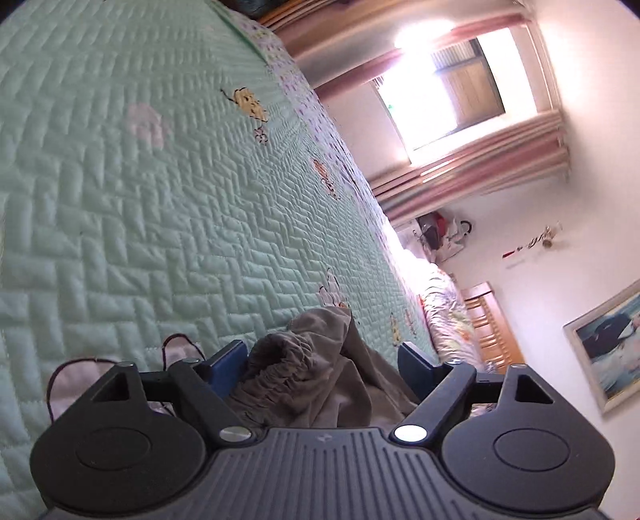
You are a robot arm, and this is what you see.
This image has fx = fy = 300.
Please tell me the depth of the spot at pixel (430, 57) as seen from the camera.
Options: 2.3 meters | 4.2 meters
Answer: 2.3 meters
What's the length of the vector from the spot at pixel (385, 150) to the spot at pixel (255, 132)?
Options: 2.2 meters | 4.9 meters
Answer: 2.2 meters
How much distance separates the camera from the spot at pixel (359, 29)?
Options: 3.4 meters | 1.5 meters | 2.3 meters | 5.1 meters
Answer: 1.5 meters
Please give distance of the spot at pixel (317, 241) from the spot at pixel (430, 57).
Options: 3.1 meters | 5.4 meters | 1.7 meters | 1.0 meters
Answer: 3.1 meters
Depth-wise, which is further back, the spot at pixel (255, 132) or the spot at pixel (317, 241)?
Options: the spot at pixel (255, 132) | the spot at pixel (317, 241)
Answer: the spot at pixel (317, 241)
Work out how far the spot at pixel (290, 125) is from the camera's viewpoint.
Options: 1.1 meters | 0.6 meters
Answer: 0.6 meters
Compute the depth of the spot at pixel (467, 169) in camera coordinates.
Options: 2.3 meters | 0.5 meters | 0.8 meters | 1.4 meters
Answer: 2.3 meters
